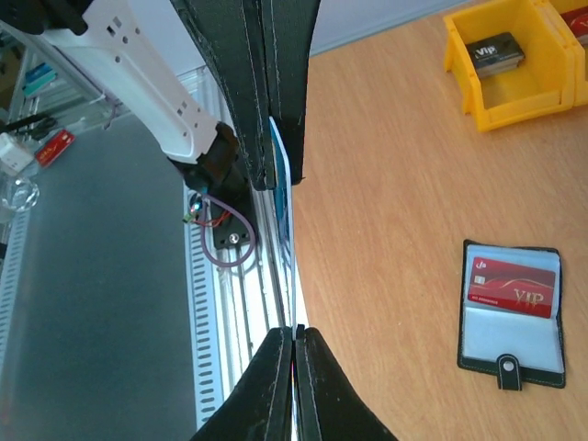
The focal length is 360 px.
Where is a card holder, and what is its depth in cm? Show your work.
Position in the image: (511, 330)
Edges: (510, 388), (518, 247)
Size in the image = sqrt((518 - 510)**2 + (388 - 247)**2) = 141 px
Actual size ~ 15.9 cm
Distance = focal length * actual size / size in the image = 360 * 15.9 / 141 = 40.6 cm
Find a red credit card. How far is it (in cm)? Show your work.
Position in the image: (519, 288)
Edges: (508, 308), (516, 264)
Size in the image = sqrt((516 - 508)**2 + (308 - 264)**2) = 45 px
Actual size ~ 5.3 cm
Distance = focal length * actual size / size in the image = 360 * 5.3 / 45 = 42.4 cm
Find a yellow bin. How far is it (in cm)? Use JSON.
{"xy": [536, 89], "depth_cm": 52.1}
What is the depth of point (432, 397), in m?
0.41
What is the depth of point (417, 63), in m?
0.60
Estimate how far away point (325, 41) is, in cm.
70.2
